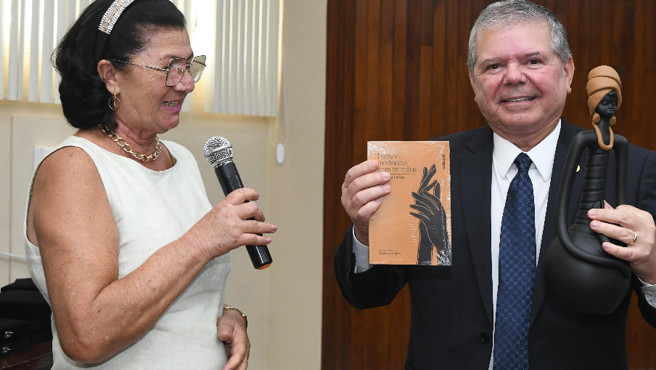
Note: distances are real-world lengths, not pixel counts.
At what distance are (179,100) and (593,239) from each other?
89 cm

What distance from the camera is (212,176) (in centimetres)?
484

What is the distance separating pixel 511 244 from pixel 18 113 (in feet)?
7.79

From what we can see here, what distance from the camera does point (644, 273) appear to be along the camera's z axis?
168 centimetres

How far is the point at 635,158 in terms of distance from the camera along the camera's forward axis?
6.21ft

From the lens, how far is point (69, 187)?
1646 mm

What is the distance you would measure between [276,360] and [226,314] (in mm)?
3661

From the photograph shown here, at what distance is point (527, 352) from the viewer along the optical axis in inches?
72.8

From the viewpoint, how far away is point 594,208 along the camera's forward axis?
1.62 metres

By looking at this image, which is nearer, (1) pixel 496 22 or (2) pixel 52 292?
(2) pixel 52 292

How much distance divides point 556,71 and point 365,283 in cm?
62

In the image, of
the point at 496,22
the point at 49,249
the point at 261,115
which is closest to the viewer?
the point at 49,249

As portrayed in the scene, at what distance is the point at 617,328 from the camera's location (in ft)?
6.22

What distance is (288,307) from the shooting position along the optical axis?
5479 millimetres

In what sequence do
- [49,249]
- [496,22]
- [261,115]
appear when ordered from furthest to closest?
[261,115], [496,22], [49,249]

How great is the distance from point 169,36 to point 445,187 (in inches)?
26.2

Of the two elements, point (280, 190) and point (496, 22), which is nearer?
point (496, 22)

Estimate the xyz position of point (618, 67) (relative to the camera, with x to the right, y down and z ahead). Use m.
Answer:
(2.13, -0.87, 6.67)

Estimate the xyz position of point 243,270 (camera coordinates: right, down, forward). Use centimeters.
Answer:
(-51, 52, 519)

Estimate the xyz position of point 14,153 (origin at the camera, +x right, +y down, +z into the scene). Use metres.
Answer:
(-1.30, -0.13, 3.46)

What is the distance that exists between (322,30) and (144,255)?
154 inches

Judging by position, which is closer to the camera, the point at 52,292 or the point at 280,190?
the point at 52,292

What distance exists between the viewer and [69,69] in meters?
1.83
